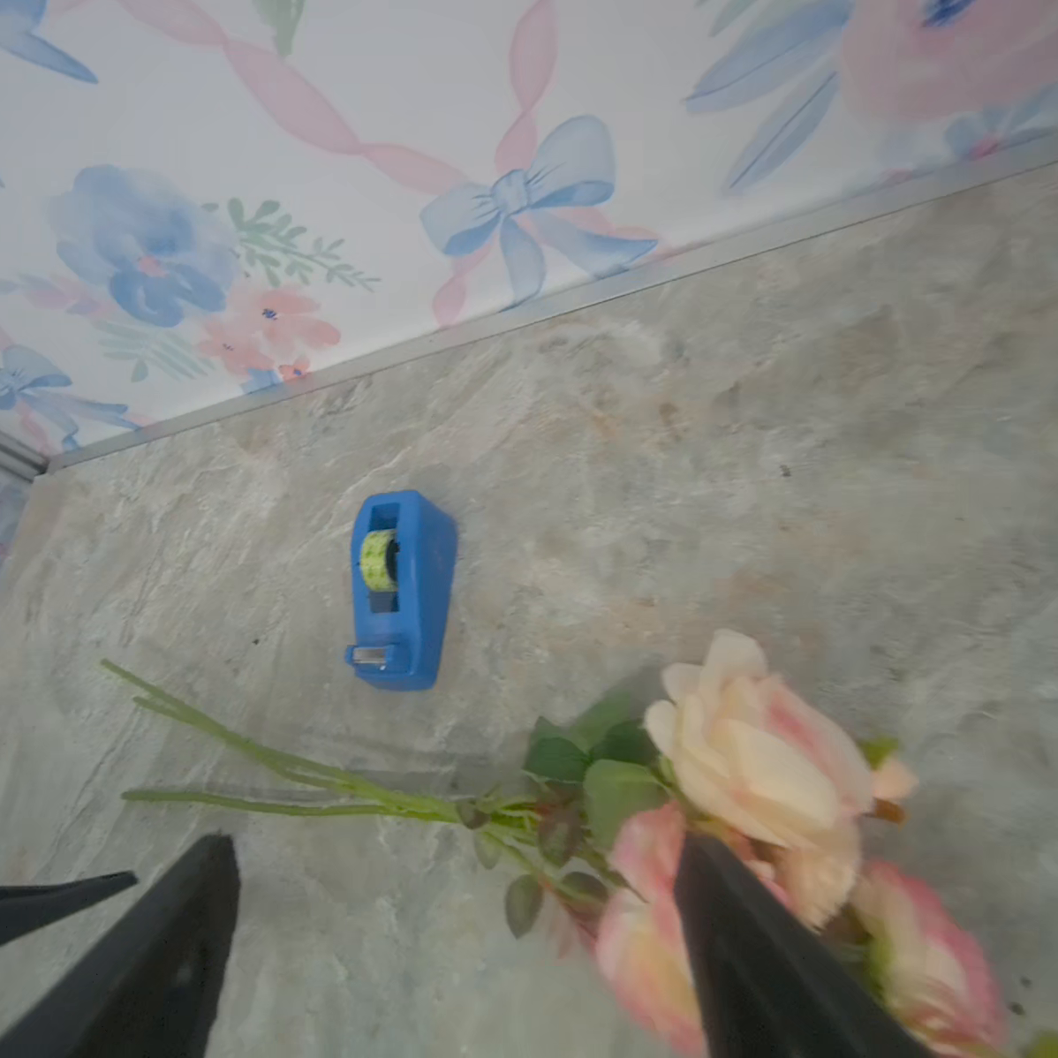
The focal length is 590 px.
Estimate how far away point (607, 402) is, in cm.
41.8
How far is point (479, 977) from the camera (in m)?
0.313
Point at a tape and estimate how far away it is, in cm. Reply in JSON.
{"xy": [381, 540], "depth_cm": 37.7}
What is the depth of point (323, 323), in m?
0.536
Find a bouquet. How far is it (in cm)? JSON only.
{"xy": [735, 765], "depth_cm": 21.7}
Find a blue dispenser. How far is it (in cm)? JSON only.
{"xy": [399, 618], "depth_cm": 38.2}
